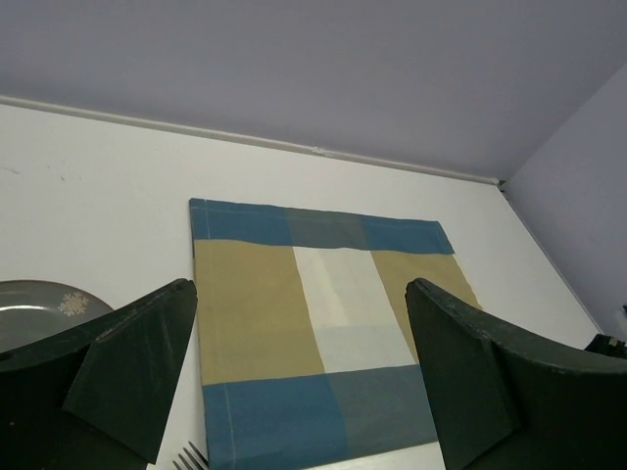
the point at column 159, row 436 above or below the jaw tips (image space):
below
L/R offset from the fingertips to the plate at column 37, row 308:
left 26.9 cm
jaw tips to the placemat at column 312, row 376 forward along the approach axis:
7.8 cm
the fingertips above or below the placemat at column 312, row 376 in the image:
above
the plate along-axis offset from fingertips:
10.3 cm
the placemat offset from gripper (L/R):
right 0.1 cm
